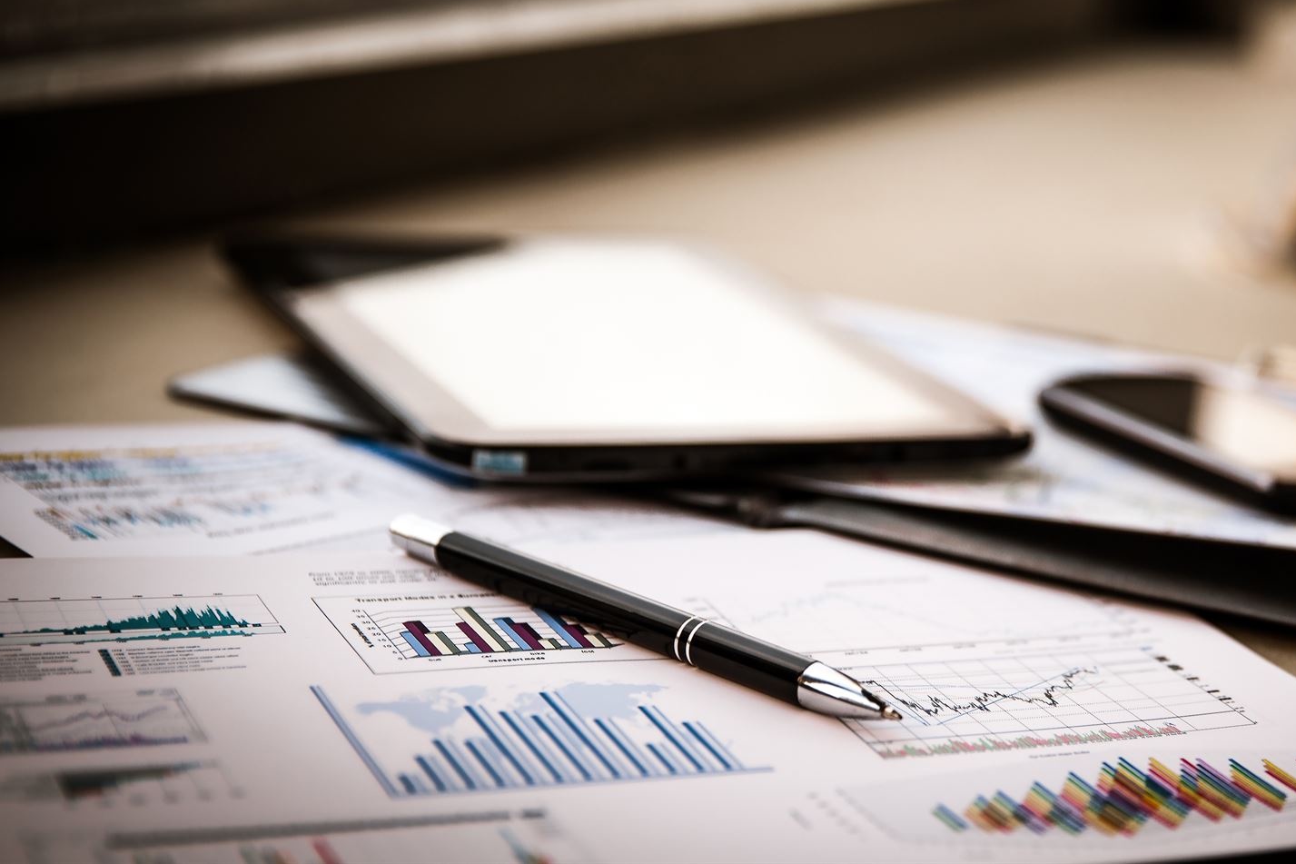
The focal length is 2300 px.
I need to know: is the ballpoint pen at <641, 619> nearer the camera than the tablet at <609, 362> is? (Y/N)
Y.
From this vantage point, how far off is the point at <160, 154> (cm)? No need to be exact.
Close to 71 centimeters.
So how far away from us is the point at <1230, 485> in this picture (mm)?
I'd say 505 millimeters.
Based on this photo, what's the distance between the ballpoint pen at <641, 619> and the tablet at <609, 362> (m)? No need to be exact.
0.11 meters or so.
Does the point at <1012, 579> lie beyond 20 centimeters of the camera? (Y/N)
Y.
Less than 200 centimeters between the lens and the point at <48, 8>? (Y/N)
Y.
